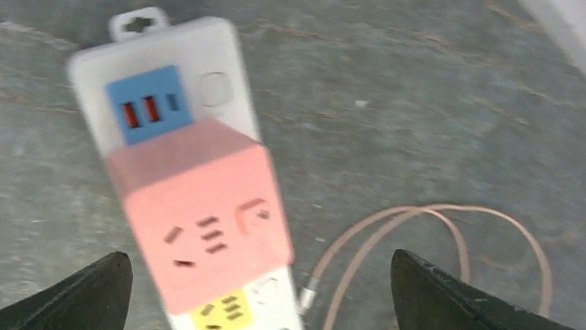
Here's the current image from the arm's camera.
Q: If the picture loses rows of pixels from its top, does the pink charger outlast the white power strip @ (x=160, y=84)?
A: yes
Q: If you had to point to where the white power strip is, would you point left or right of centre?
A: left
